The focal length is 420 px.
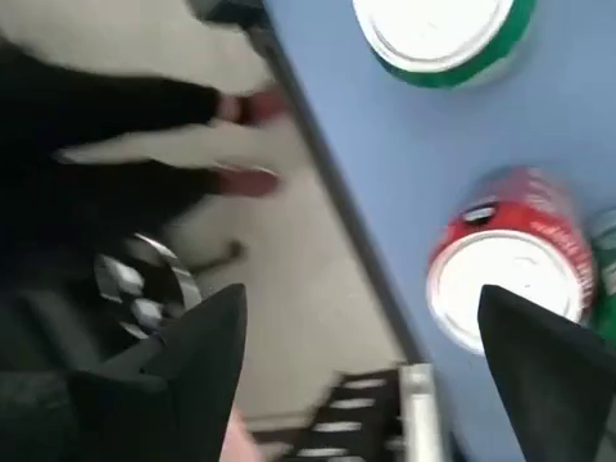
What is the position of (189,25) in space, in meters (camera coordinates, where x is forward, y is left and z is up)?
(1.293, 0.362, 0.631)

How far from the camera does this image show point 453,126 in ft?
0.816

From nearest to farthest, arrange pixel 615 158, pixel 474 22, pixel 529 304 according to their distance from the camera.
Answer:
1. pixel 529 304
2. pixel 474 22
3. pixel 615 158

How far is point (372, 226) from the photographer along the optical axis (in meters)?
0.292

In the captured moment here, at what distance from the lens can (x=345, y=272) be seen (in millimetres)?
1249

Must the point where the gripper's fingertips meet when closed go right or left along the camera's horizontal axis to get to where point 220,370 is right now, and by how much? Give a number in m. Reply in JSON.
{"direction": "left", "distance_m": 0.033}

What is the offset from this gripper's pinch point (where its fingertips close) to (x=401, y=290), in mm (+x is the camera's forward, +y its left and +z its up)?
(185, -50, -23)

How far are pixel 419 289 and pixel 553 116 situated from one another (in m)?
0.136

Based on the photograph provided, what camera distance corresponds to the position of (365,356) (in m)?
1.275

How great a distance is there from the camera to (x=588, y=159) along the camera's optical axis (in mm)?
217

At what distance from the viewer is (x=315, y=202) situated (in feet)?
4.089

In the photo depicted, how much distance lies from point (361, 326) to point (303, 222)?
36.3 cm

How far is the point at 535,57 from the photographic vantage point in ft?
0.716

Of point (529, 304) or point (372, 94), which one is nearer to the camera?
point (529, 304)

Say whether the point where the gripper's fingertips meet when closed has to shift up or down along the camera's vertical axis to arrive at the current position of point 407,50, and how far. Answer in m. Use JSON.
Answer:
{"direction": "up", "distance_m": 0.077}

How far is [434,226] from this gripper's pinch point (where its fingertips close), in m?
0.177

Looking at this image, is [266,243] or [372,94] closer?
[372,94]

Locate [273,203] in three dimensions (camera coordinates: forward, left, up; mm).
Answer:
(1319, 105, 86)

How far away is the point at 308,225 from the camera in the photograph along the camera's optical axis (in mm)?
1277

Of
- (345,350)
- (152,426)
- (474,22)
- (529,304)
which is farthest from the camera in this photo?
(345,350)

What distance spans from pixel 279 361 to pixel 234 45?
1.028 meters

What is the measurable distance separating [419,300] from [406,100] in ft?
0.444

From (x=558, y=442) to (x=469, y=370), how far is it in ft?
0.742

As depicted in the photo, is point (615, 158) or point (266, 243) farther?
point (266, 243)

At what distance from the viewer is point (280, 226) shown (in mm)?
1329

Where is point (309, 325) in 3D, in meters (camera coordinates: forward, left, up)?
(1.359, -0.008, -0.308)

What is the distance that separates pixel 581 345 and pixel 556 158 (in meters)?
0.190
